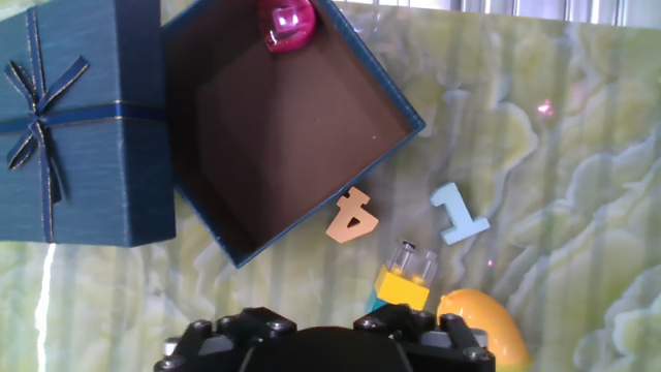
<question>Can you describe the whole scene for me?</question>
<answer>A dark blue box with a brown inside sits open on a shiny marbled surface, holding a shiny pink object, and a matching blue piece with a ribbon bow is at its left. Nearby are an orange number 4, a light blue number 1, some toy bricks including a yellow one, and a rounded orange-yellow object. Black gripper parts show at the bottom edge.</answer>
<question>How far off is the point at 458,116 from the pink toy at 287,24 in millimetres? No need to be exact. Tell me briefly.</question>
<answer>Around 141 millimeters.</answer>
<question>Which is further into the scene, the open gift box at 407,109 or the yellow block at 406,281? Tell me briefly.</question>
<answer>Looks like the yellow block.</answer>
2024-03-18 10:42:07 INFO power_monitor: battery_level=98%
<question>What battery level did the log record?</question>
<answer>98%</answer>
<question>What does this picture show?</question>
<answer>It shows an open blue gift box with its ribboned lid beside it, and several small colourful toys on a green and white marbled surface, seen from above a gripper.</answer>
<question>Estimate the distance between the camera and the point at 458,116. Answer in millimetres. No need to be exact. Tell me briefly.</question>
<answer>It's about 347 millimeters away.</answer>
